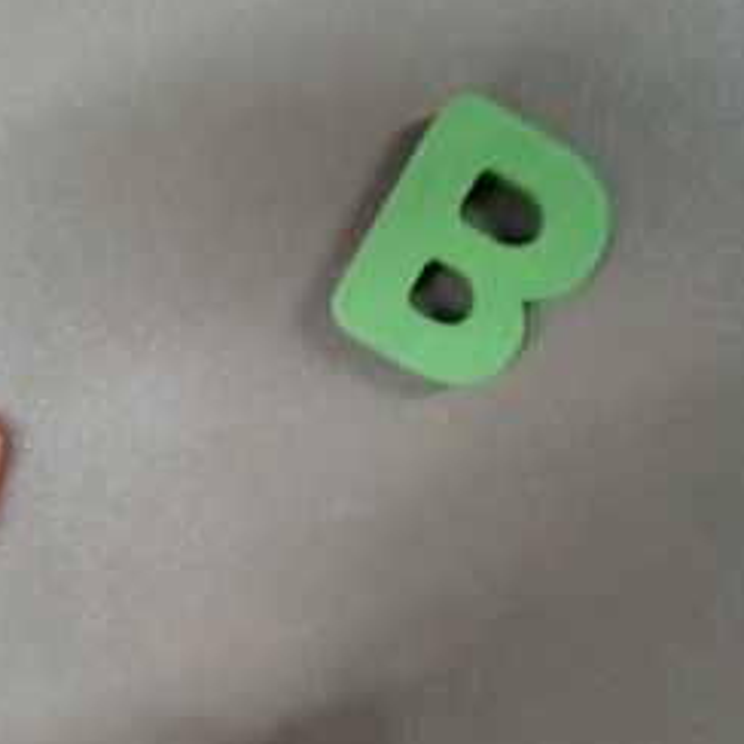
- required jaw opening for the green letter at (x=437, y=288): 2.2 centimetres
